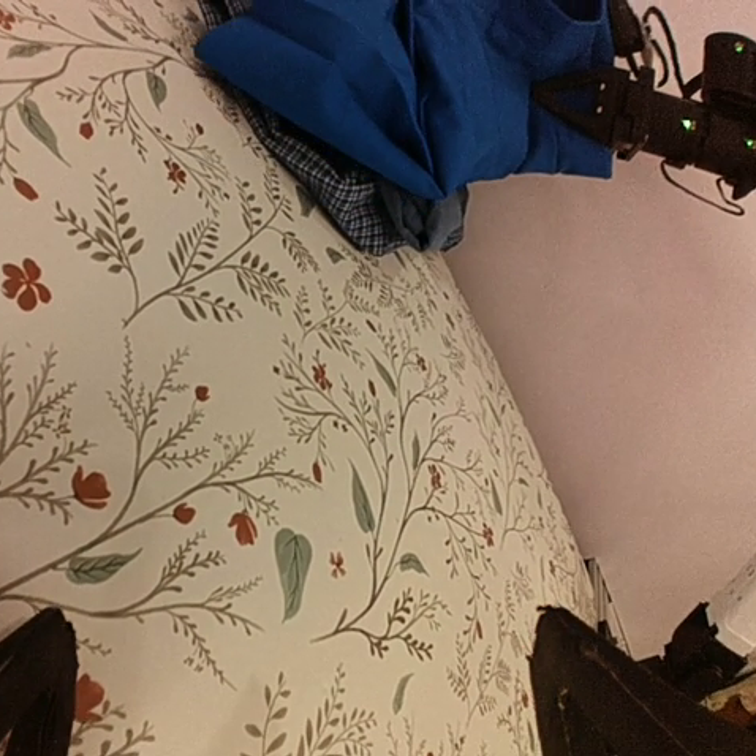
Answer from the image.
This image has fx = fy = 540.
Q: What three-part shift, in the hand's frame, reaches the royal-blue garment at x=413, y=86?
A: 6.6 centimeters right, 11.8 centimeters up and 27.4 centimeters forward
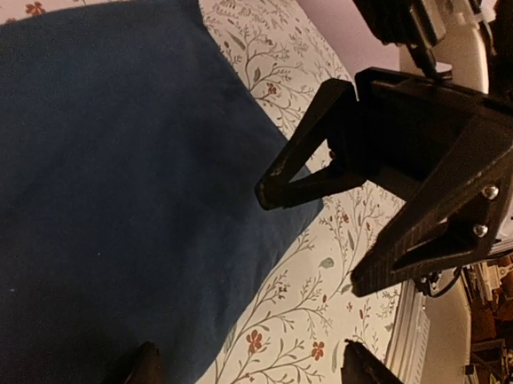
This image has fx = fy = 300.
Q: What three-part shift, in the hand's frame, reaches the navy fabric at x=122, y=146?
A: 6.9 centimeters left, 5.1 centimeters up and 8.7 centimeters forward
